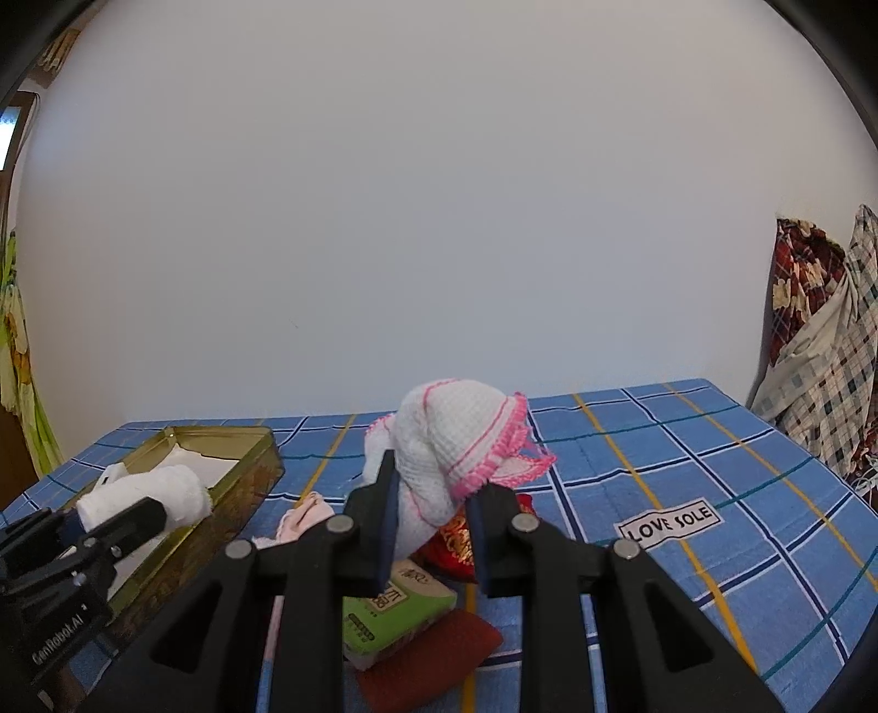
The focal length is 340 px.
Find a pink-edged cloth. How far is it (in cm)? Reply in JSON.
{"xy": [455, 434], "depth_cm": 10.3}
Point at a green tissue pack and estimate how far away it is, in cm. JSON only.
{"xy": [376, 627], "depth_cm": 12.9}
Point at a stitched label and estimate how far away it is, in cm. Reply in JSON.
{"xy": [684, 521], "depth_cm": 20.5}
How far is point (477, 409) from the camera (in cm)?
10.6
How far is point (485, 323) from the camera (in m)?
0.463
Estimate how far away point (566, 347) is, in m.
0.470
